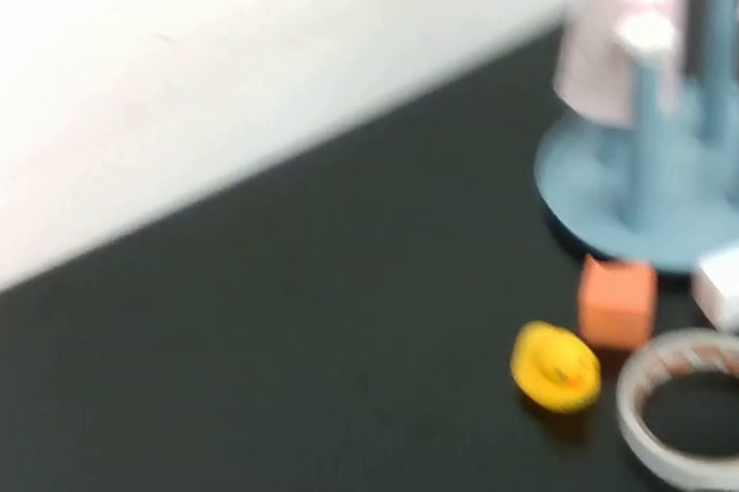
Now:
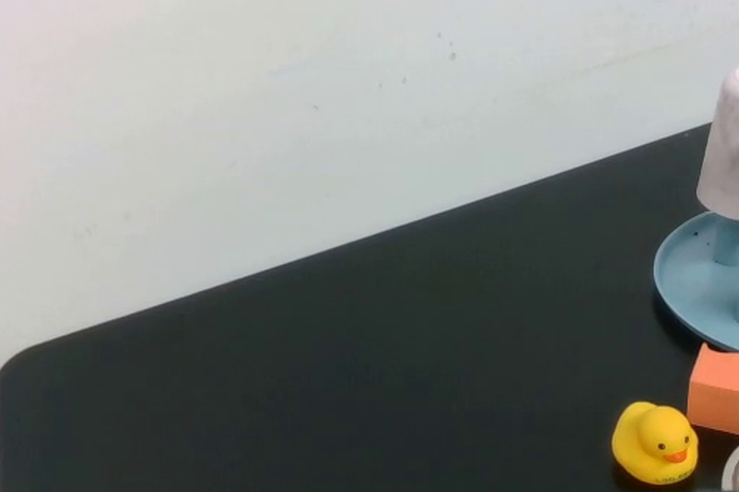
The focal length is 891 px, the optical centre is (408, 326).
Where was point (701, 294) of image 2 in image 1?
[587, 196]
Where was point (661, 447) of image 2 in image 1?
[564, 374]
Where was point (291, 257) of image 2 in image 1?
[165, 209]
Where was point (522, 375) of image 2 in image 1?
[419, 310]
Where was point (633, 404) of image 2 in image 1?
[529, 325]
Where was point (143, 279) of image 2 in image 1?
[7, 257]
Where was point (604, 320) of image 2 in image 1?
[494, 240]
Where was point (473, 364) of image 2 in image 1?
[369, 305]
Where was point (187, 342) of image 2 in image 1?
[67, 320]
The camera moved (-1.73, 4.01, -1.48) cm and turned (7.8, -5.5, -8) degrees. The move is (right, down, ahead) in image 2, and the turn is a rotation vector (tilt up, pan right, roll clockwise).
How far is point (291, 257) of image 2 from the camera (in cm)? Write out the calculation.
In image 1: (165, 209)
Lens distortion: small
With the camera's turn undone = (165, 209) rotated by (-7.8, 5.5, 8) degrees = (266, 306)
Shift in y = 306 − 257 = 49 px
Pixels from centre = 306 − 326 = -20 px
Depth = (focal length × move down − pixels from centre × move ahead) ÷ shift = (891 × 4.01 − (-20) × (-1.48)) ÷ 49 = (3572.91 − 29.6) ÷ 49 = 3543.31 ÷ 49 = 72.3 cm
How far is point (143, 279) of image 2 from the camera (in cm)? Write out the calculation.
In image 1: (7, 257)
Lens distortion: small
With the camera's turn undone = (7, 257) rotated by (-7.8, 5.5, 8) degrees = (112, 331)
Shift in y = 331 − 279 = 52 px
Pixels from centre = 331 − 326 = 5 px
Depth = (focal length × move down − pixels from centre × move ahead) ÷ shift = (891 × 4.01 − 5 × (-1.48)) ÷ 52 = (3572.91 − (-7.4)) ÷ 52 = 3580.31 ÷ 52 = 68.9 cm
